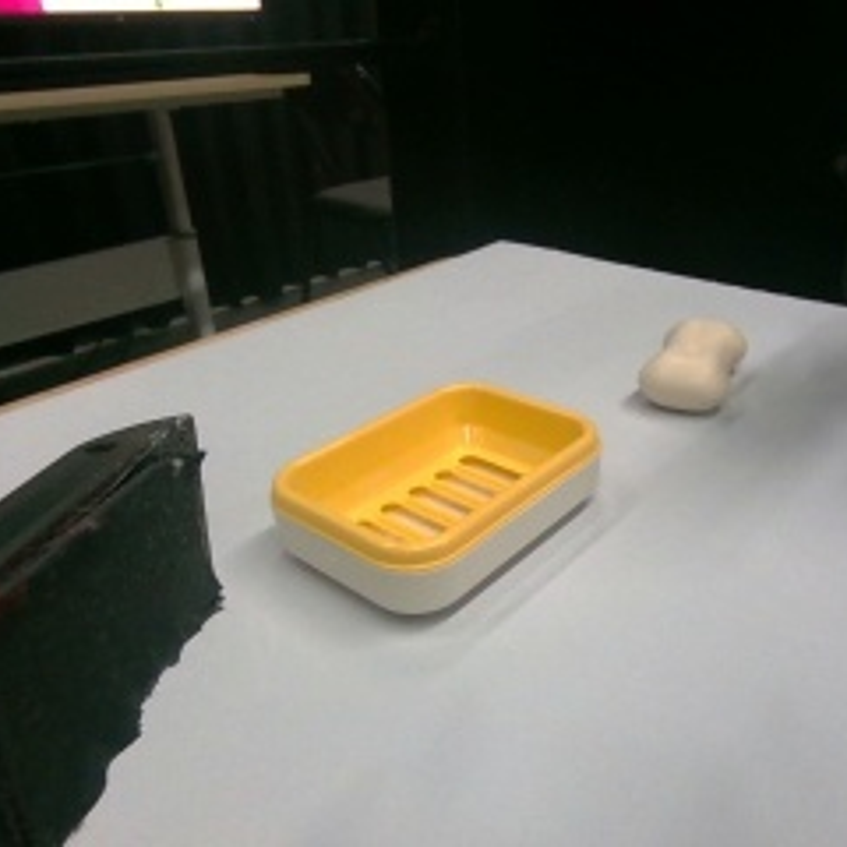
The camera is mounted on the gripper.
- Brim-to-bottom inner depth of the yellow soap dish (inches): 1.0in
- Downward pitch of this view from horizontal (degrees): 26 deg
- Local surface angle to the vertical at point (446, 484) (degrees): 90 deg
